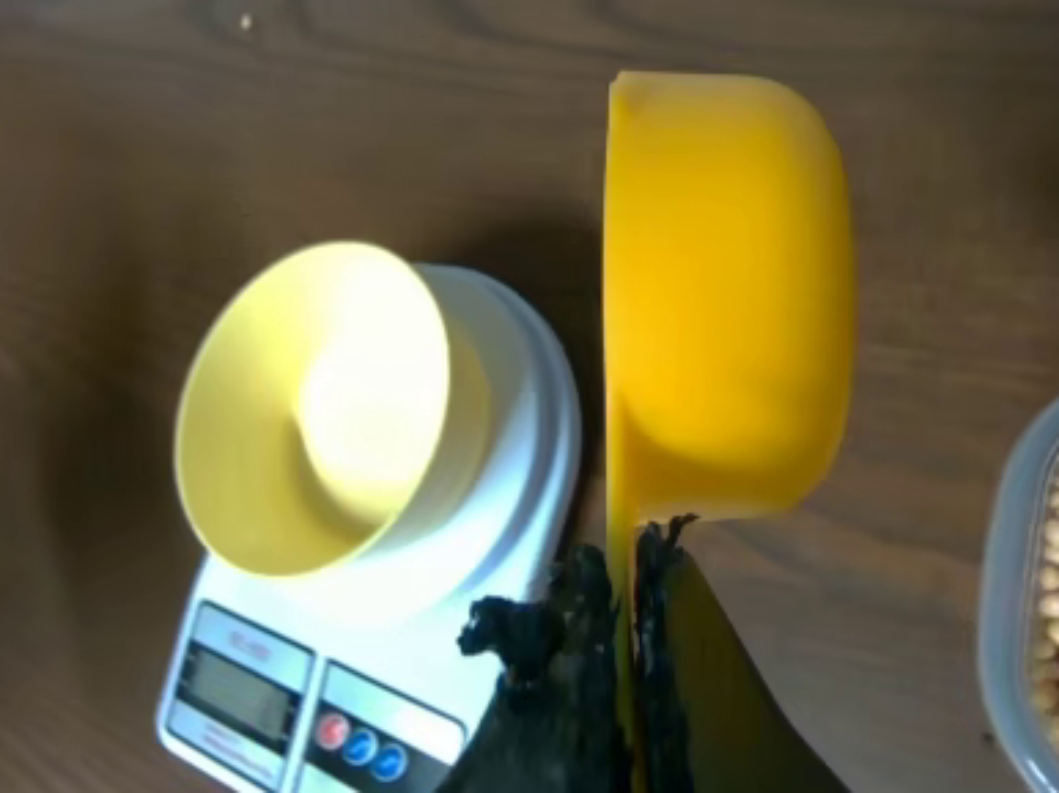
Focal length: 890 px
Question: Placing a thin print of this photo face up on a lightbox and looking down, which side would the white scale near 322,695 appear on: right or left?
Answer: Left.

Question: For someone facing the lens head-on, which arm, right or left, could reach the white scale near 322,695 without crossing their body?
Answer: Right.

